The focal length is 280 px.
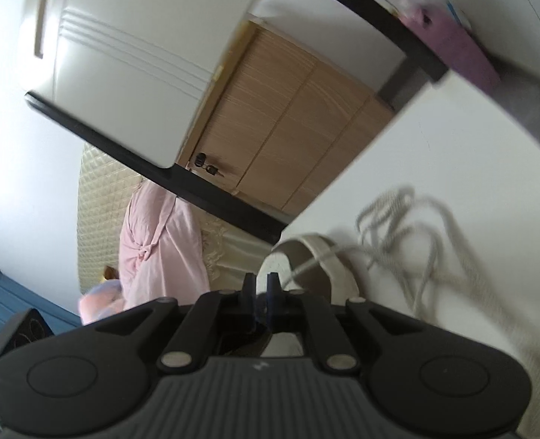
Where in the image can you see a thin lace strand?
(311, 264)

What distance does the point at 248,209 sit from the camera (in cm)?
42.3

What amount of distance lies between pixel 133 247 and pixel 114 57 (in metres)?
0.639

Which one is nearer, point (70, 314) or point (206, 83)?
point (206, 83)

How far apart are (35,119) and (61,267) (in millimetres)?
1365

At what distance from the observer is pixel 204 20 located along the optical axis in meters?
0.221

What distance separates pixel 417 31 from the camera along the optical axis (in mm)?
475

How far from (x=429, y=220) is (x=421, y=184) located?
37 millimetres

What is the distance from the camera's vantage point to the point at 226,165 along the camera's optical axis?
0.711 metres

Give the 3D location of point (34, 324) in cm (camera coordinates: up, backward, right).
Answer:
(-8.2, -14.6, -17.8)

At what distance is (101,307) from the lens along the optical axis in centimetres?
110.2

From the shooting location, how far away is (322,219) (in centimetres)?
32.4

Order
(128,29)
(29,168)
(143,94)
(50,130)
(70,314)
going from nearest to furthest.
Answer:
(128,29) < (143,94) < (50,130) < (29,168) < (70,314)

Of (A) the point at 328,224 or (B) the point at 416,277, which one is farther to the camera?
(A) the point at 328,224

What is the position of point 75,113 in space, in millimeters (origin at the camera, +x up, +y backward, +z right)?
(160, -326, -291)

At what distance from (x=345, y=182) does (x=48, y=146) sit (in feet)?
5.175

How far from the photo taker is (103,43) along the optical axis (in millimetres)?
243

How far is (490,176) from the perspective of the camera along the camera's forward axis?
5.38 inches
